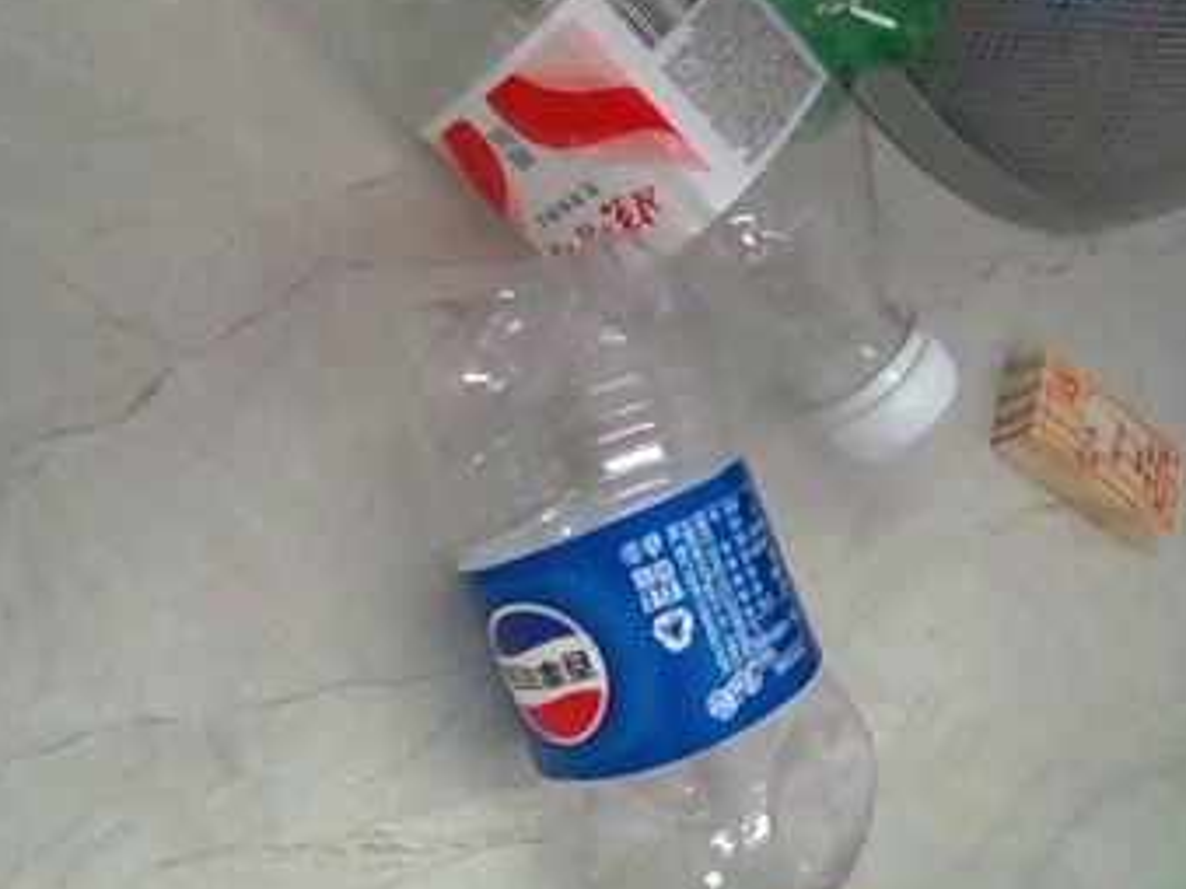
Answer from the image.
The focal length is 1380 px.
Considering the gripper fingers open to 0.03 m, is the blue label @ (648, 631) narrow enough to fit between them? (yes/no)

no

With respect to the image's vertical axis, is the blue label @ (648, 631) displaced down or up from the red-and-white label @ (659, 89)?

down

